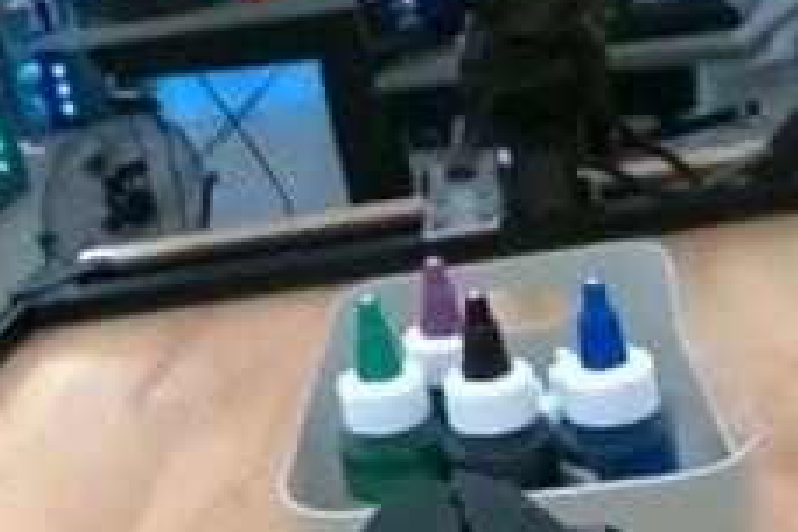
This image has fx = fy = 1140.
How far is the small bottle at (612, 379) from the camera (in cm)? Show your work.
Actual span ≈ 2.9 cm
Endpoints: (553, 384), (654, 376)
Span in the image = √((654 − 553)² + (384 − 376)²) = 101 px
Distance = focal length × actual span / span in the image = 1140 × 2.9 / 101 = 32.7 cm
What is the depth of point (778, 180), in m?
0.727
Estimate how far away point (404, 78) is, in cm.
111.3
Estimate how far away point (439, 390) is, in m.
0.373
